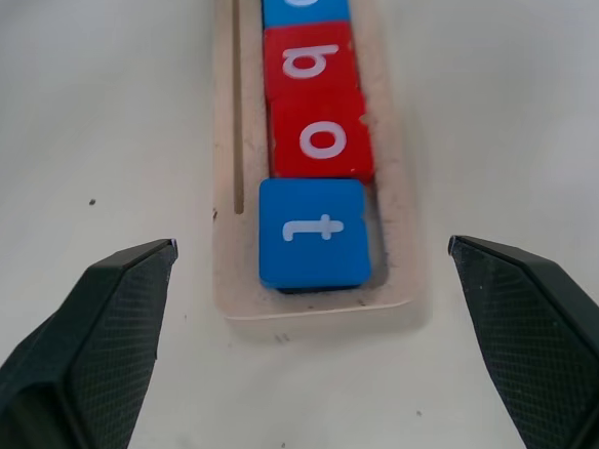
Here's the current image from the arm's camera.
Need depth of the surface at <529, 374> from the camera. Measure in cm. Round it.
7 cm

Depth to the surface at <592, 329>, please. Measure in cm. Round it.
6 cm

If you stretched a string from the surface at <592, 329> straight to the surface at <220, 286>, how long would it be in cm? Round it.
9 cm

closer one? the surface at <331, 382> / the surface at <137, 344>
the surface at <137, 344>

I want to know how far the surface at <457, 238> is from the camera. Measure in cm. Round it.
10 cm

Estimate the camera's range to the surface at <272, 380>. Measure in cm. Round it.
12 cm

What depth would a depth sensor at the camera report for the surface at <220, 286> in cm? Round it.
12 cm

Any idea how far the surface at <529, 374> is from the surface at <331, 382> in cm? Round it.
6 cm

